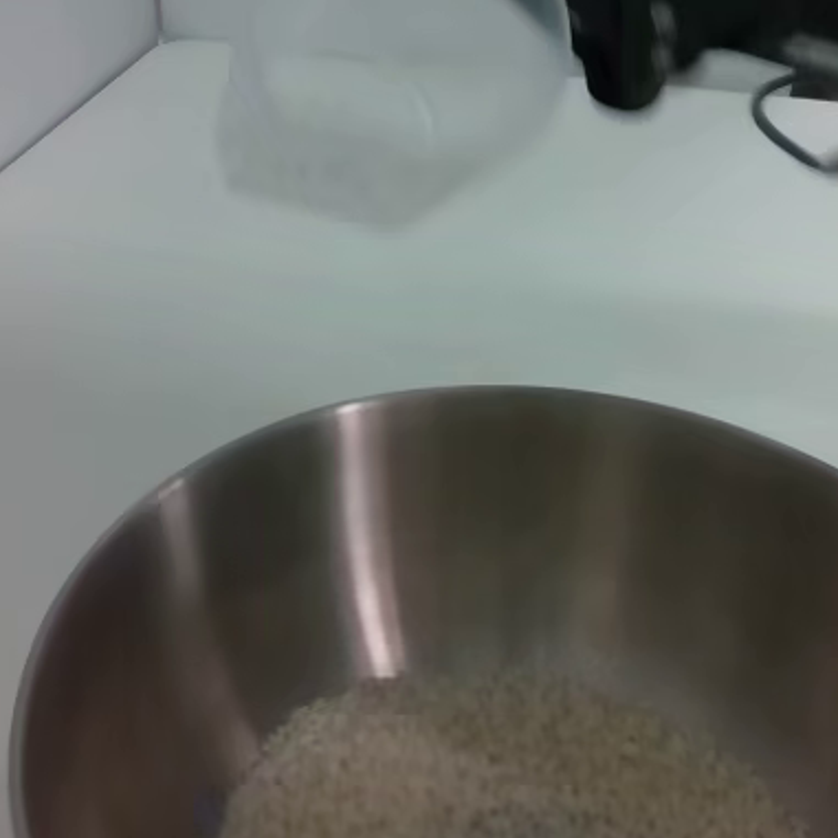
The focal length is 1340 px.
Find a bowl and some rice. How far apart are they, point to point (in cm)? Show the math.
Bowl: pixel (445, 531), depth ≈ 38.5 cm
Rice: pixel (517, 766), depth ≈ 36.4 cm
Gap in the image plane ≈ 6.3 cm
Depth gap = 38.5 − 36.4 = 2.1 cm
Total distance = √(gap in the image plane² + depth gap²) = √(6.3² + 2.1²) = 6.6 cm
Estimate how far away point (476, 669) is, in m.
0.387
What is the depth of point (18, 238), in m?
0.639
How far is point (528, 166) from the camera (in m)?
0.701
